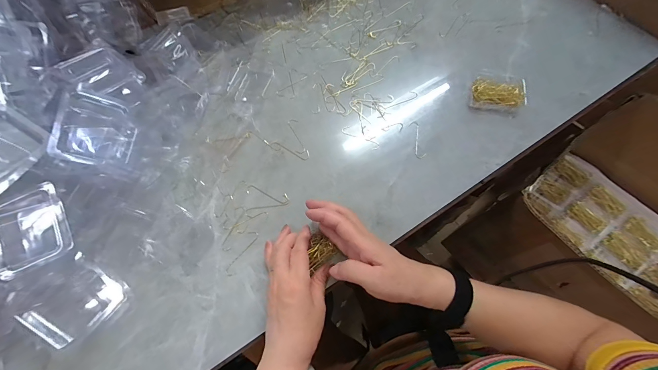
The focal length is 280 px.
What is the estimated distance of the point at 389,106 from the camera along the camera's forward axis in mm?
455

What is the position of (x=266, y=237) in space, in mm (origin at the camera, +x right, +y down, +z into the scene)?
(-85, 71, 380)

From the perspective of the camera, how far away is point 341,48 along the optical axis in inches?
20.22

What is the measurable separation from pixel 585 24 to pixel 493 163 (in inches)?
13.35

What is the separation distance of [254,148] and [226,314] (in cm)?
23.5

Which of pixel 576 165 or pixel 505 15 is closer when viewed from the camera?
pixel 505 15

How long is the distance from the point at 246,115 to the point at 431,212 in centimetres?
32.2

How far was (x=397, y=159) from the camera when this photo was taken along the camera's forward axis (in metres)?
0.42

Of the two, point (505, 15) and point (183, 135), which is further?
point (505, 15)

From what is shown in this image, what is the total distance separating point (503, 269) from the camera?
67.4 cm

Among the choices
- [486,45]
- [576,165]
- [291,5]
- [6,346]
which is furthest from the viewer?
[576,165]

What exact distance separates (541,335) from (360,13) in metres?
0.57

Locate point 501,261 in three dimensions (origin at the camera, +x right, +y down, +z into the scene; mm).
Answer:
(406, 180, 664)

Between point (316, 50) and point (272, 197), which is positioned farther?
point (316, 50)

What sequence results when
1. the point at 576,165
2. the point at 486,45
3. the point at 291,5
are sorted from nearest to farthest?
the point at 486,45 < the point at 291,5 < the point at 576,165

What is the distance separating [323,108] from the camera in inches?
18.15

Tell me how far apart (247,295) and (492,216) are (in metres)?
0.50

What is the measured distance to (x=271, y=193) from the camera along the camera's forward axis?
0.41 metres

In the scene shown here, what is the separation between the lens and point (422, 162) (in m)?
0.41

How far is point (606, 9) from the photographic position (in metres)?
0.53

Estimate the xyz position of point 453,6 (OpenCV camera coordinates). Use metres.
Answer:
(0.240, -0.344, 0.543)

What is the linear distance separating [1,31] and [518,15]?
0.82 m

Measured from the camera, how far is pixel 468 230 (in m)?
0.71
